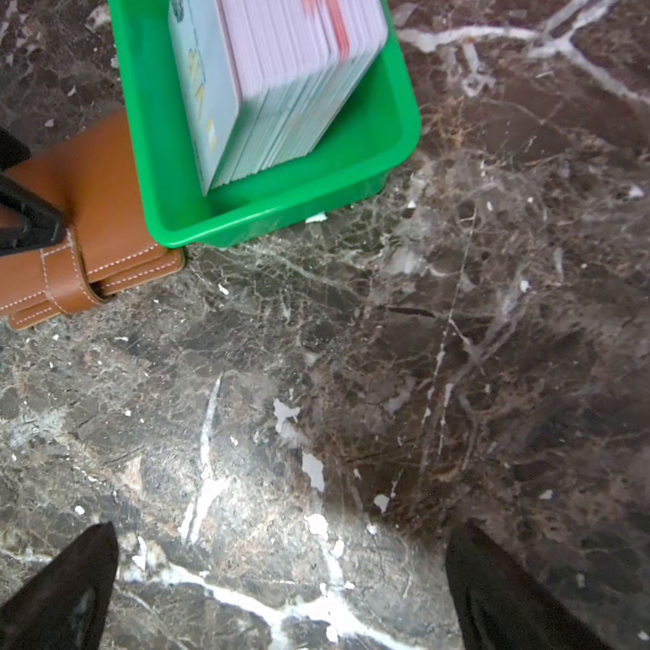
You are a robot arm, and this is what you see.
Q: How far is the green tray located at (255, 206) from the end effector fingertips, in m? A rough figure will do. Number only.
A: 0.09
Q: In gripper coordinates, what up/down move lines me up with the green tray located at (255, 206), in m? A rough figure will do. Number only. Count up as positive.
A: 0.07
